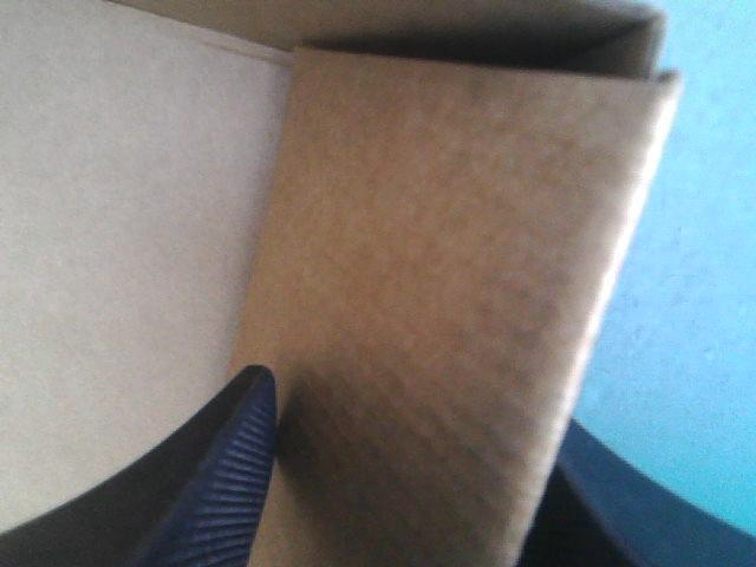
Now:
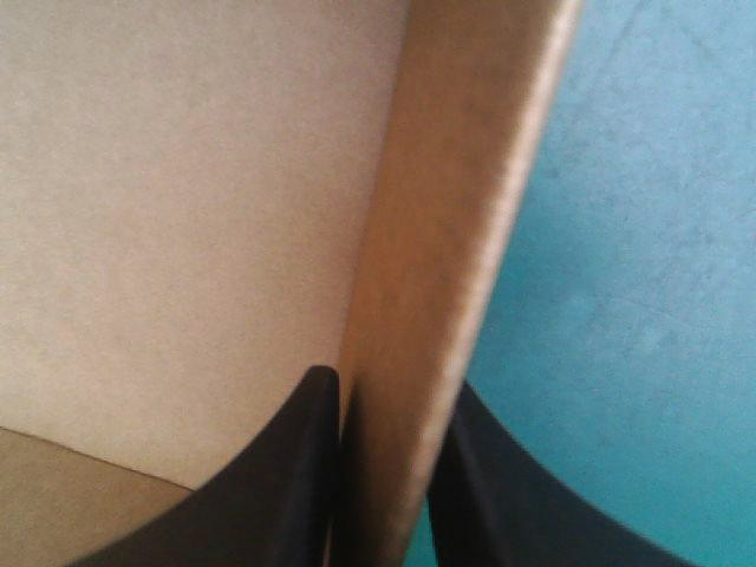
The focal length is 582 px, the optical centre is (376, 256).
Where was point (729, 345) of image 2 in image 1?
[656, 393]
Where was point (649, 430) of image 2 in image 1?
hidden
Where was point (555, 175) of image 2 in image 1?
hidden
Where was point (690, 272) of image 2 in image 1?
[619, 332]
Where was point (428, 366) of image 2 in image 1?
moved
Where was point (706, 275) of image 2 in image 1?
[633, 334]
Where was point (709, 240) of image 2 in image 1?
[633, 303]
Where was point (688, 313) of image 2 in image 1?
[620, 368]
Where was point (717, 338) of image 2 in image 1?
[646, 388]
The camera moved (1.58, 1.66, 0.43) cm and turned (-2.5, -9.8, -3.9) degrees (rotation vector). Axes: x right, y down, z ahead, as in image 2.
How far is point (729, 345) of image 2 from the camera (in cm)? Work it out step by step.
Match in image 1: (656, 393)
Lens distortion: small
With the camera's turn undone = (656, 393) rotated by (2.5, 9.8, 3.9) degrees = (776, 403)
Shift in y = 403 - 345 = 58 px
Pixels from centre = 403 - 256 = 147 px
Depth = (focal length × move down - pixels from centre × move ahead) / shift = (582 × 1.66 - 147 × 0.43) / 58 = (966.12 - 63.21) / 58 = 902.91 / 58 = 15.6 cm
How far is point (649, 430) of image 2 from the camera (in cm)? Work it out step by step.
Match in image 1: hidden, so can't triangulate
Depth by eye ≈ 16.9 cm
